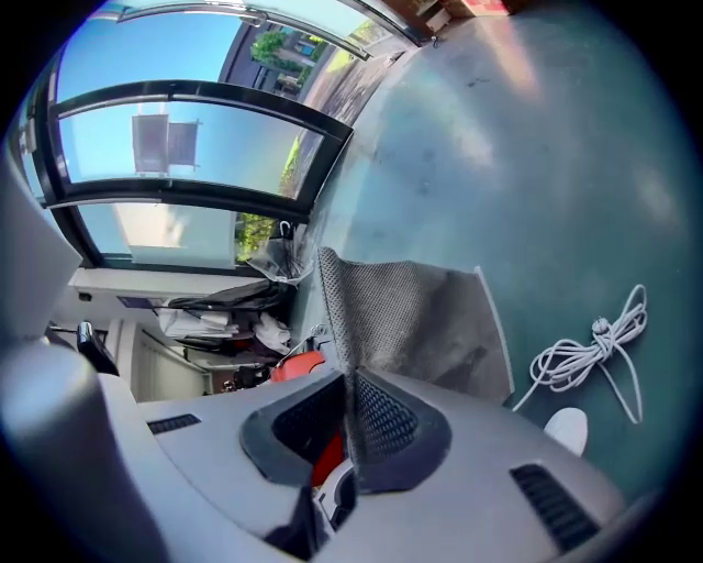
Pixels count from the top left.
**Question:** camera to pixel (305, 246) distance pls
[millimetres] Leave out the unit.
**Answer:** 1417

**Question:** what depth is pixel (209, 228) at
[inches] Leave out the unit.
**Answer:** 46.2

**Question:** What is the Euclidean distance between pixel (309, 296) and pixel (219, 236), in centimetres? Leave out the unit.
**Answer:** 106.1

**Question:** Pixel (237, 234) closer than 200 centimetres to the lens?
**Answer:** yes

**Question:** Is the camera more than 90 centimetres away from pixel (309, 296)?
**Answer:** yes

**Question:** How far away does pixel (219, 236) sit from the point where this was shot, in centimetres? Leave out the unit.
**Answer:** 129.0

